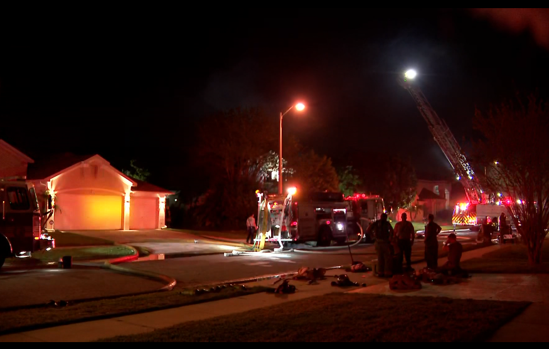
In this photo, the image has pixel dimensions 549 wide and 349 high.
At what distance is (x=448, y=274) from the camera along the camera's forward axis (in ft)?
44.2

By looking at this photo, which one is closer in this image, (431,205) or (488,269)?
(488,269)

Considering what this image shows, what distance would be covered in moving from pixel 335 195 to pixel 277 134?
42.1 feet

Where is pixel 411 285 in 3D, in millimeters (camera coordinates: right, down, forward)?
(2819, 2279, 11414)

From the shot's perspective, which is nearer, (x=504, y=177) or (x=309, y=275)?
(x=309, y=275)

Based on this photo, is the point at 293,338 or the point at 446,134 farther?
the point at 446,134

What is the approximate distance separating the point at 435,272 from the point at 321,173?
28315mm

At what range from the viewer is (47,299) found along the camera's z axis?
10.1m

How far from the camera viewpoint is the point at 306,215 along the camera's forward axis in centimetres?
2283

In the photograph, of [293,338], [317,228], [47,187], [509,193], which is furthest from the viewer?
[47,187]

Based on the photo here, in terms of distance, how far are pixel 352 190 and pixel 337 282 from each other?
42.6 meters

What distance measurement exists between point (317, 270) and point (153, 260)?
657cm

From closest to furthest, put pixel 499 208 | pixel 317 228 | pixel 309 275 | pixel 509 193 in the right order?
1. pixel 309 275
2. pixel 509 193
3. pixel 317 228
4. pixel 499 208

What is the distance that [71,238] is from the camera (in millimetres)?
23609

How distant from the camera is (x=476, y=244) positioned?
80.7ft

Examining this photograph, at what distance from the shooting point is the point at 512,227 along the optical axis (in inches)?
1378

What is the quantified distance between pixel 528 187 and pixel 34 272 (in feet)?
44.1

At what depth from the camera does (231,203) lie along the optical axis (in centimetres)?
3588

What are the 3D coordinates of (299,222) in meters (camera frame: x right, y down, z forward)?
(1.01, 1.92, 22.45)

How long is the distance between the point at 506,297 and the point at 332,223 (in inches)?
532

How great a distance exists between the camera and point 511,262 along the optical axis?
16.6m

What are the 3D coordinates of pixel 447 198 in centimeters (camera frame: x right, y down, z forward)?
(2302, 325, 7394)

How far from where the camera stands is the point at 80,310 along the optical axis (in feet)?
29.7
